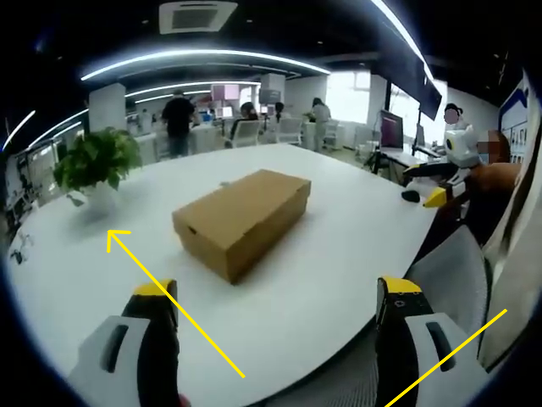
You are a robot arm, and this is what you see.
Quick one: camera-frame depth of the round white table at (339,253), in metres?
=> 0.35
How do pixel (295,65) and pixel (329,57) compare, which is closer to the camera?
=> pixel (329,57)
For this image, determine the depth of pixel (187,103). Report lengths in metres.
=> 2.20
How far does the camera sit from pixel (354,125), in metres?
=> 4.65
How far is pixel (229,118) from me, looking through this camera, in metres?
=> 3.26
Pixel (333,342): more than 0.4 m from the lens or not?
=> no
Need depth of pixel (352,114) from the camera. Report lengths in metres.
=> 4.60
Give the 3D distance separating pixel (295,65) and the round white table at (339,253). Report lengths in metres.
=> 6.26
